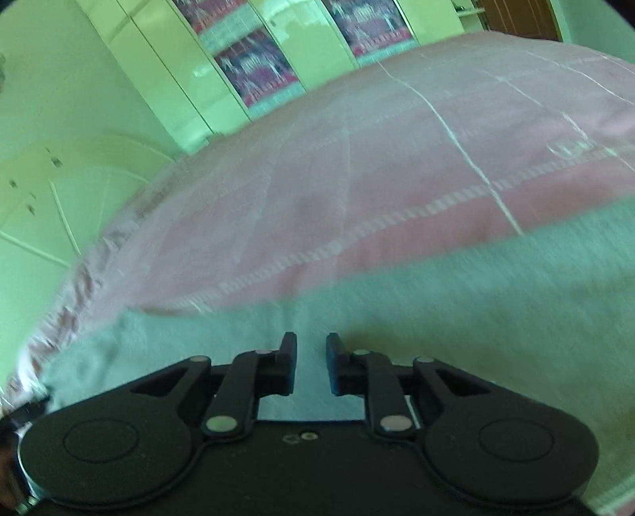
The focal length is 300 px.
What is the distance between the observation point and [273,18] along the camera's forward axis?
1.230 metres

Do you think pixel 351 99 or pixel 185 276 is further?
pixel 351 99

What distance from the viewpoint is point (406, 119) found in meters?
0.408

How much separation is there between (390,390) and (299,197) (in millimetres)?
344

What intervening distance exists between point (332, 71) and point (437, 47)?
0.864 metres

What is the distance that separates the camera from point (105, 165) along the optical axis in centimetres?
119.9

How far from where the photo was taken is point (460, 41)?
2.429 feet

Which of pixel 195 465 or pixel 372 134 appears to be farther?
pixel 372 134

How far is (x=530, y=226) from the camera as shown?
0.170m

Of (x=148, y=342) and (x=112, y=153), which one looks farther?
(x=112, y=153)

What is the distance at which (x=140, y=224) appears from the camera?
858 millimetres

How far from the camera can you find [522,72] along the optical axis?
13.63 inches

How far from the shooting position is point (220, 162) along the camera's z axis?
0.830 m

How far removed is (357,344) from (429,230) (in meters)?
0.112

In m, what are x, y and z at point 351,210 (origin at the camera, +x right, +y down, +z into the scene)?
(0.038, -0.063, 0.305)

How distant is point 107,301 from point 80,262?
39.7 cm

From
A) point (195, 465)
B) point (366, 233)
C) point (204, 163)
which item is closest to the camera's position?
point (195, 465)

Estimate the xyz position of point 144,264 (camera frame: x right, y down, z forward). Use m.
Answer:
(-0.365, -0.013, 0.565)

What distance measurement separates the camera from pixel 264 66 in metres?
1.458

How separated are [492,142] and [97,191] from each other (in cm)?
154.8

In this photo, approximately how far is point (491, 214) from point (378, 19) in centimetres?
173.6

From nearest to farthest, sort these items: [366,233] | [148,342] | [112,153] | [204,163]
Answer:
1. [366,233]
2. [148,342]
3. [204,163]
4. [112,153]

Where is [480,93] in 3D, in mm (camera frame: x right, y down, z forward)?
(267, -286, 360)
